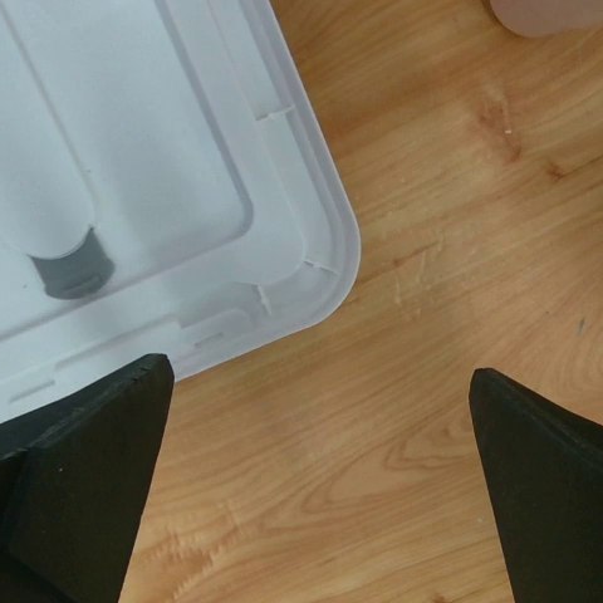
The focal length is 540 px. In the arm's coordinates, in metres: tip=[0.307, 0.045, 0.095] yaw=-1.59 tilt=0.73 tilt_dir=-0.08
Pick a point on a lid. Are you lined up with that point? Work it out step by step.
Lid: at (65, 210)
Where the gripper would land if lowered vertically: (309, 322)
Offset right in the image ≈ -0.096 m
Offset up in the image ≈ 0.045 m
Image right, in the arm's axes = (cos(yaw), sin(yaw)) = (cos(-1.59), sin(-1.59)) = (-0.019, -1.000)
Image up, in the arm's axes = (-sin(yaw), cos(yaw)) = (1.000, -0.019)
Move = offset right × image right + offset up × image up = -0.096 × (-0.019, -1.000) + 0.045 × (1.000, -0.019) = (0.047, 0.095) m
New position = tip + move = (0.307, 0.045) + (0.047, 0.095) = (0.354, 0.140) m
Length of the move = √(0.047² + 0.095²) = 0.106 m
Lined up (within 0.02 m)? 0.106 ≥ 0.02, so no
